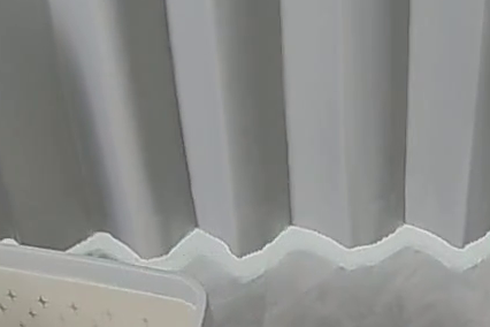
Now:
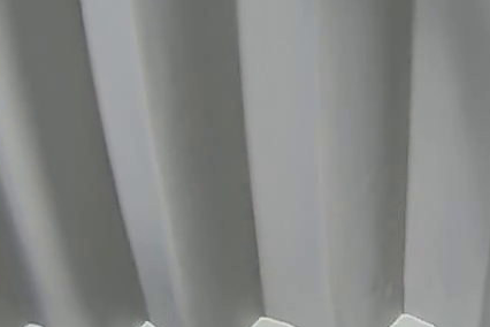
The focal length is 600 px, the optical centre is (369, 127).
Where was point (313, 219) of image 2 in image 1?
[335, 133]
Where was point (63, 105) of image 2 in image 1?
[148, 43]
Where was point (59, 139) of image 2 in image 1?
[143, 69]
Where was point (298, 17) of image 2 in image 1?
out of view
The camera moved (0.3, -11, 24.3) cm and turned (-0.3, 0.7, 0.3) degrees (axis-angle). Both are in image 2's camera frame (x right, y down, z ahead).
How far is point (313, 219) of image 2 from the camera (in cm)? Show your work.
Match in image 1: (335, 133)
Lens distortion: small
Corrected for the turn = (335, 133) rotated by (0.3, -0.7, -0.3) degrees = (328, 130)
Disparity in y = 130 - 219 = -89 px
Pixels from centre = 130 - 127 = 3 px
Depth = (focal length · move down - pixels from centre · move ahead) / disparity = (600 · (-11) - 3 · 24.3) / (-89) = (-6600 - 72.9) / (-89) = -6672.9 / (-89) = 75.0 cm
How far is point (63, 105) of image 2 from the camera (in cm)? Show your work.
Match in image 1: (148, 43)
Lens distortion: too large to triangulate
Depth by eye ≈ 67.6 cm
